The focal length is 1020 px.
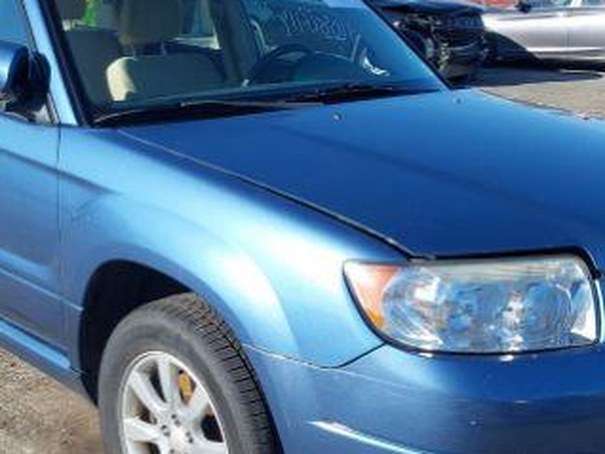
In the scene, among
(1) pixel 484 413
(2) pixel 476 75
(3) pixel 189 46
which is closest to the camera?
(1) pixel 484 413

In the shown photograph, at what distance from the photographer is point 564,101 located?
40.2 feet

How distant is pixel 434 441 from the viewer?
2.31 metres

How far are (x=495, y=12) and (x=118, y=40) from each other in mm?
14139

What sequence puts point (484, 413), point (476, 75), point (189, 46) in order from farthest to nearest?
1. point (476, 75)
2. point (189, 46)
3. point (484, 413)

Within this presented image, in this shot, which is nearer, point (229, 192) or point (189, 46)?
point (229, 192)

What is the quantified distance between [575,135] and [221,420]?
59.2 inches

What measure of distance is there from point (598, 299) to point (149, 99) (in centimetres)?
160

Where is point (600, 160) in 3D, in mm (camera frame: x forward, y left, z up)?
(3013, -874, 196)

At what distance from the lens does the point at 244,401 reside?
100 inches

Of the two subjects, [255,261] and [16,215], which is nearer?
[255,261]

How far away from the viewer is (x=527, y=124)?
341 cm

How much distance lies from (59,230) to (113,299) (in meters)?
0.26

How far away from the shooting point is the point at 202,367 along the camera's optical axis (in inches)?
104

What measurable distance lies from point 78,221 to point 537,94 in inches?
428

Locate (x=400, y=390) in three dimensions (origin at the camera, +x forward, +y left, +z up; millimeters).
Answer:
(2309, -220, -368)

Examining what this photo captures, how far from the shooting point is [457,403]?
89.9 inches

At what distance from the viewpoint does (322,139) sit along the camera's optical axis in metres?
3.01

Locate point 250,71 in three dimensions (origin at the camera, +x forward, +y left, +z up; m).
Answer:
(3.67, 0.19, 0.56)

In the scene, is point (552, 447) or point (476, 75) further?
point (476, 75)

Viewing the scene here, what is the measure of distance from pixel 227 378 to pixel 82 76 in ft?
4.00

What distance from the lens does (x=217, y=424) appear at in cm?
271

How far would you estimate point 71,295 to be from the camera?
311 centimetres
